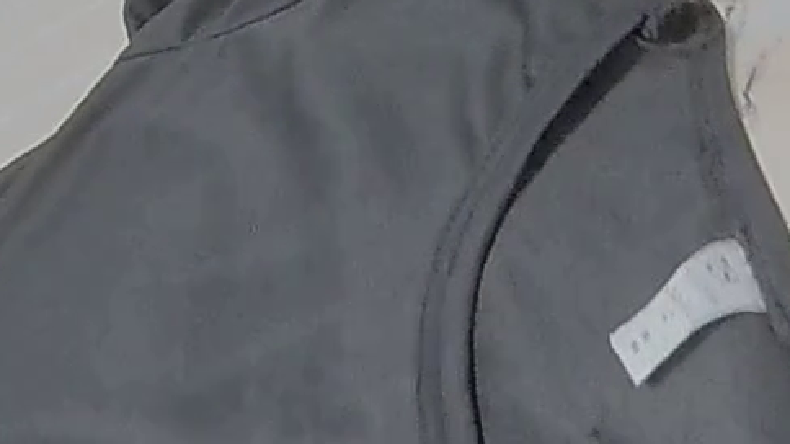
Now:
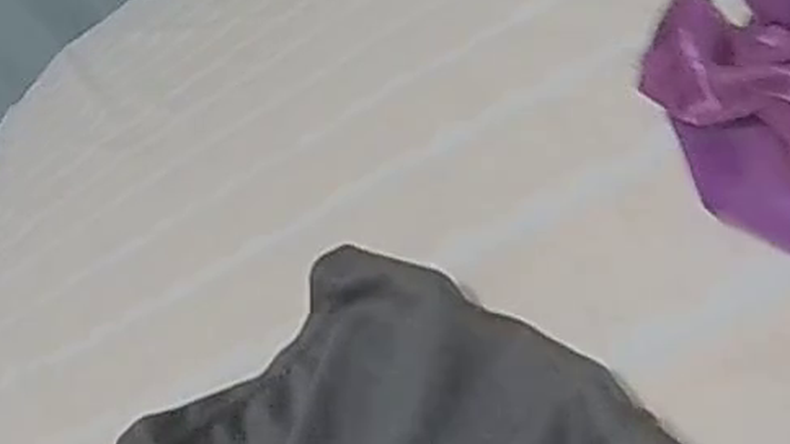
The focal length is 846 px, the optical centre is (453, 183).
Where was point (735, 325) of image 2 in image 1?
out of view
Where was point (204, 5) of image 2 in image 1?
out of view
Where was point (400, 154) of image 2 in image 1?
out of view
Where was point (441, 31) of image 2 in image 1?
out of view
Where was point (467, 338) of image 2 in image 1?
out of view
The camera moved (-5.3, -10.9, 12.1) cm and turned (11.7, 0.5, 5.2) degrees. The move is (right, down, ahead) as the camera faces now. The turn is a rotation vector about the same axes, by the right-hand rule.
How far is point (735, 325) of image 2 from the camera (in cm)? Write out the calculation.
In image 1: out of view, so can't triangulate
Estimated depth ≈ 22.5 cm
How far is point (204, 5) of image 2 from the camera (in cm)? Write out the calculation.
In image 1: out of view, so can't triangulate
Estimated depth ≈ 91.1 cm
